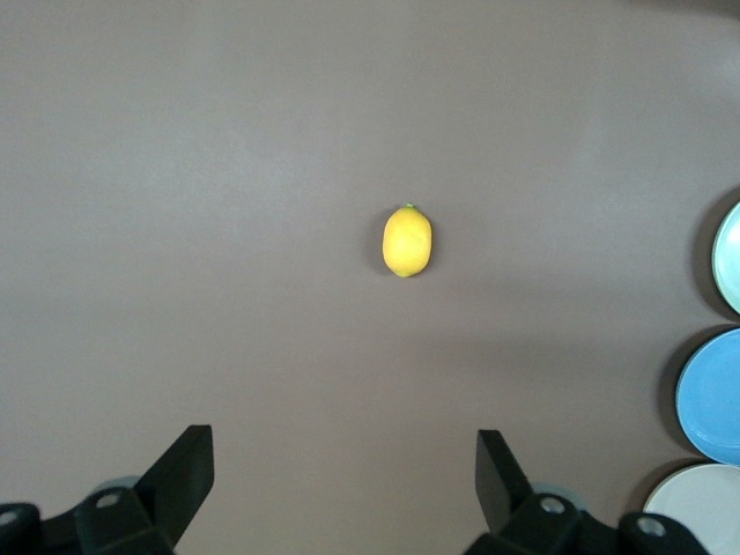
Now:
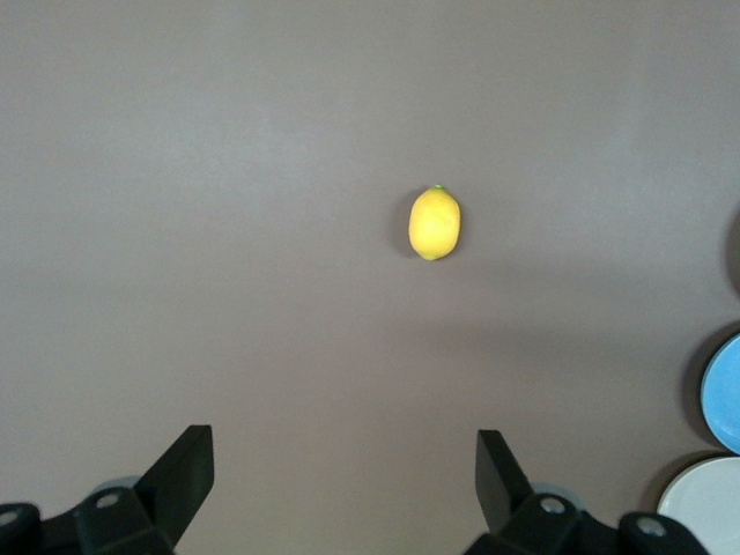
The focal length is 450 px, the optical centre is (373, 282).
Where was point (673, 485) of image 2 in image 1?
[656, 491]
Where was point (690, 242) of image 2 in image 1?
[657, 252]
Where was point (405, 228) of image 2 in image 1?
[379, 246]
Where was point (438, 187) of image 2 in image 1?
[410, 206]
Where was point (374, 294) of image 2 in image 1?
[351, 311]
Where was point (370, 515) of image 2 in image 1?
[355, 533]
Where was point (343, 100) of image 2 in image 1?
[316, 125]
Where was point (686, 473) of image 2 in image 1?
[668, 480]
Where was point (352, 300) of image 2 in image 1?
[330, 318]
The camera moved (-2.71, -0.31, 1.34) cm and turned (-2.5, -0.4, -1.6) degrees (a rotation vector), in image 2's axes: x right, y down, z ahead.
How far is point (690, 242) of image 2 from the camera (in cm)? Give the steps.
Match in image 1: (657, 252)
Lens distortion: small
Corrected for the turn = (657, 252) rotated by (2.5, 0.4, 1.6) degrees = (663, 240)
Parallax in x = 663 - 690 = -27 px
Pixels from centre = 663 - 373 = 290 px
Depth = (focal length * move right - pixels from centre * move ahead) / parallax = (450 * (-2.71) - 290 * 1.34) / (-27) = (-1219.5 - 388.6) / (-27) = -1608.1 / (-27) = 59.6 cm
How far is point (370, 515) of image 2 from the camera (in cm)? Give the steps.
Match in image 1: (355, 533)
Lens distortion: small
Corrected for the turn = (355, 533) rotated by (2.5, 0.4, 1.6) degrees = (352, 507)
Parallax in x = 352 - 370 = -18 px
Pixels from centre = 352 - 373 = -21 px
Depth = (focal length * move right - pixels from centre * move ahead) / parallax = (450 * (-2.71) - (-21) * 1.34) / (-18) = (-1219.5 - (-28.14)) / (-18) = -1191.36 / (-18) = 66.2 cm
